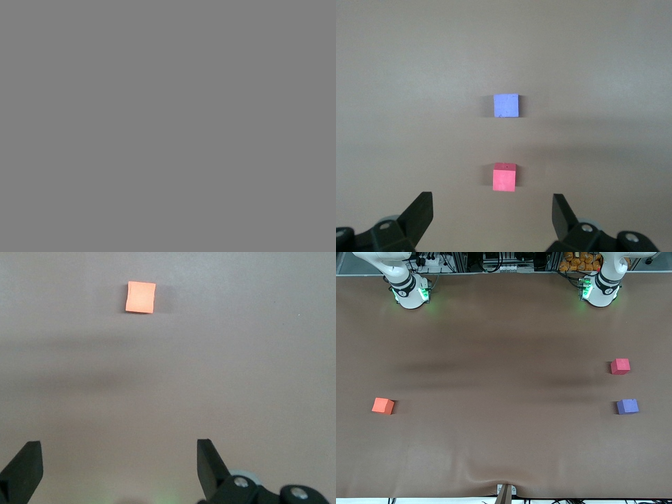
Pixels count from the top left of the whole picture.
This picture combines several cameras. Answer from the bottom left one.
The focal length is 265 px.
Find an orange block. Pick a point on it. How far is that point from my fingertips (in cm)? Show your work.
Where the fingertips would meet: pixel (120, 443), depth: about 16.4 cm
Orange block: pixel (140, 297), depth: about 57.3 cm
Forward = object depth - fingertip depth = 57.3 - 16.4 = 40.9 cm
Right of the fingertips: about 1.8 cm
Down from the fingertips: about -16.9 cm
Distance = sqrt(forward^2 + right^2 + down^2) = sqrt(40.9^2 + 1.8^2 + (-16.9)^2) = 44.3 cm
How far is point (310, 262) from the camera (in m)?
0.60
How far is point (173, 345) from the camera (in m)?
0.65
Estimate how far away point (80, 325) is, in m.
0.65
